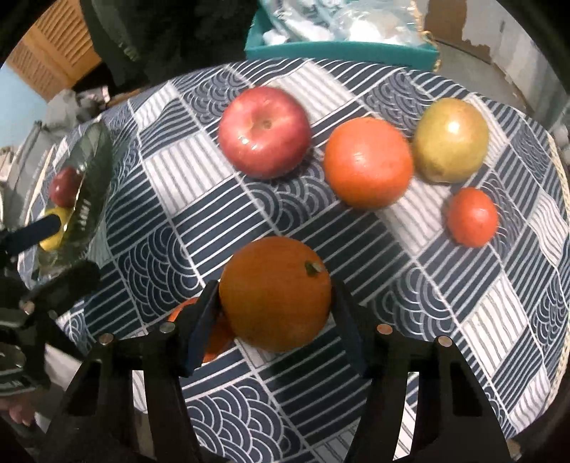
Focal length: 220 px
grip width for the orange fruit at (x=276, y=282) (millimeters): 55
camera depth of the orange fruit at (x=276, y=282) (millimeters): 96
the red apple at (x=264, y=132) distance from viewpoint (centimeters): 14
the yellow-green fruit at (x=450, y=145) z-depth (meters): 0.11
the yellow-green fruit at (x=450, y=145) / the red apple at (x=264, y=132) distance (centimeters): 13
